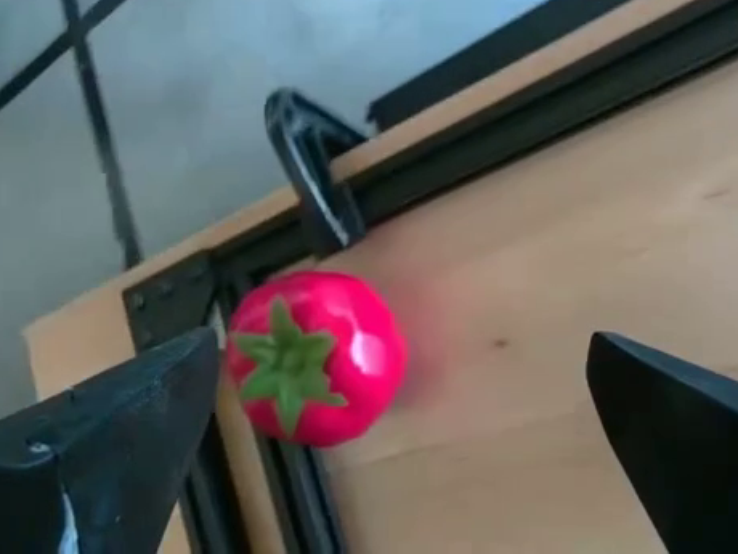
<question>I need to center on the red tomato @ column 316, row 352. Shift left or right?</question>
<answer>Left.</answer>
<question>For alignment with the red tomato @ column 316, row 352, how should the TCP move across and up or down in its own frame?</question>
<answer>Left: 2.1 cm; down: 3.2 cm.</answer>
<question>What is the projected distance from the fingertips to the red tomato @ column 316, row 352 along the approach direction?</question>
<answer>6.1 cm.</answer>
